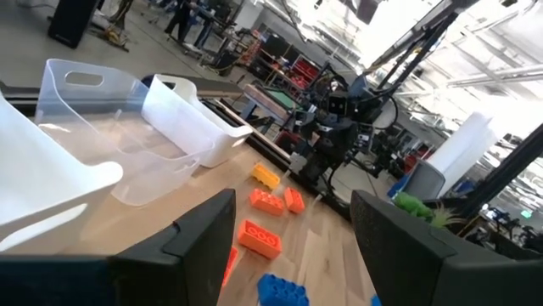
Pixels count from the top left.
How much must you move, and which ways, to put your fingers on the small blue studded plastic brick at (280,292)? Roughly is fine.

2 millimeters to the left, then 207 millimeters down, then 152 millimeters forward

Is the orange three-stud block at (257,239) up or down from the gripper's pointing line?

Down

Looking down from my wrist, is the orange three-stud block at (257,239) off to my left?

Yes

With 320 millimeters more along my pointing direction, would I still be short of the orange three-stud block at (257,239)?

No

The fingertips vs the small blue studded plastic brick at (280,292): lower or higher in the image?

Higher

